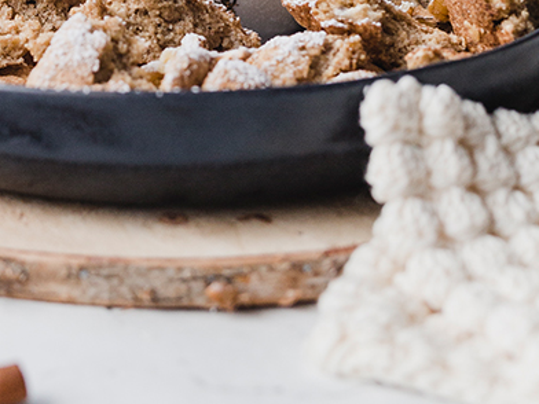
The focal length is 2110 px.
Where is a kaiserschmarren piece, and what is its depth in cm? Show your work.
Location: (132, 39)
Edges: (29, 76), (230, 13)
Size in pixels = sqrt((230 - 29)^2 + (76 - 13)^2) = 211 px
Actual size: about 5.5 cm
Depth = focal length * actual size / size in pixels = 2110 * 5.5 / 211 = 55.0 cm
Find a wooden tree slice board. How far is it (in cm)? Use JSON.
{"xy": [10, 226], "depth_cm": 51.0}
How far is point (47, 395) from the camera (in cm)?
47.3
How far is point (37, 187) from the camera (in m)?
0.508
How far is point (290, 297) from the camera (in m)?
0.496
